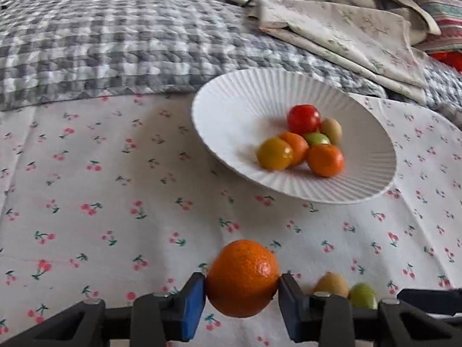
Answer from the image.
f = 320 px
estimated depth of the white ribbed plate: 13 inches.
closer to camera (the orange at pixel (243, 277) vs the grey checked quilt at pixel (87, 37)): The orange.
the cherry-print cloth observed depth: 9 inches.
